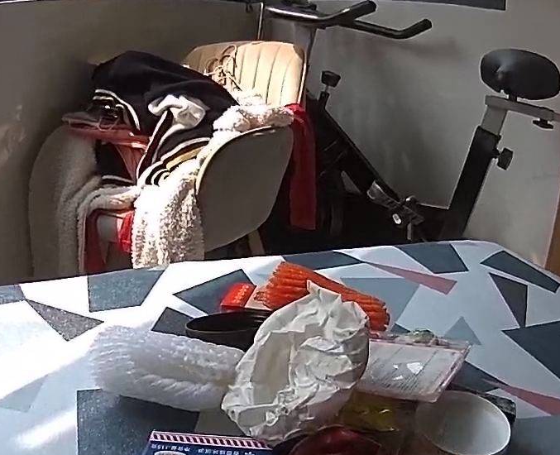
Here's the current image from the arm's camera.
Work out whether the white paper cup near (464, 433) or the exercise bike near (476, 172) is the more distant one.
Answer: The exercise bike is farther.
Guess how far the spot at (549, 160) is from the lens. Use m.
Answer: 1.292m.
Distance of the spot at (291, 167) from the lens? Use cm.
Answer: Somewhere near 125.4cm.
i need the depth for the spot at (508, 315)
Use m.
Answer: 0.573m or so.
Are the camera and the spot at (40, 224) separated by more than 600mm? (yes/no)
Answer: yes
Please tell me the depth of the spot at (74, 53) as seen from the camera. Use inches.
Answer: Roughly 49.8in from the viewpoint.
